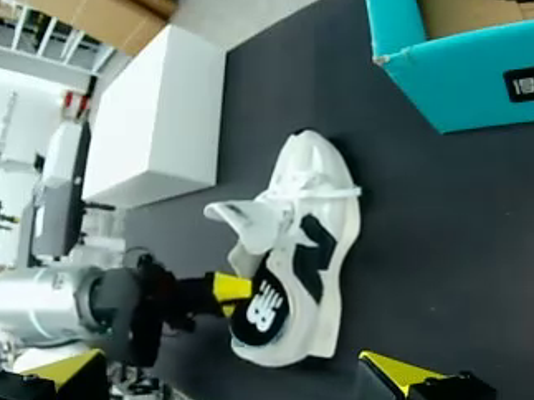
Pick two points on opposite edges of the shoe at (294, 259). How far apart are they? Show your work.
Physical span ~ 24.7 cm
Endpoints: (274, 164), (315, 358)
Apparent span = sqrt((315 - 274)**2 + (358 - 164)**2) = 198 px
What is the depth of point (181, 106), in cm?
58.7
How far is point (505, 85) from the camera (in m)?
0.204
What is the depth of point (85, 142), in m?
1.650
